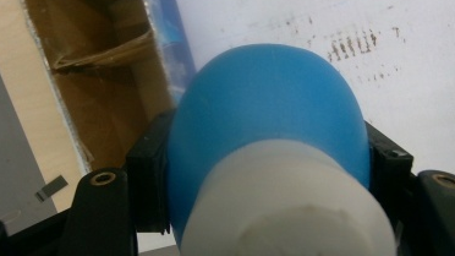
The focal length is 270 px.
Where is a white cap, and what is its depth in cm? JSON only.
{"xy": [280, 222], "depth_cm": 4.8}
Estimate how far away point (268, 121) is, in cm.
7.3
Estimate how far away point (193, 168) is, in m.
0.075
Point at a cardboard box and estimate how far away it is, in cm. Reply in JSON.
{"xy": [82, 0], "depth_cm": 31.2}
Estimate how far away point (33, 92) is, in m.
0.422
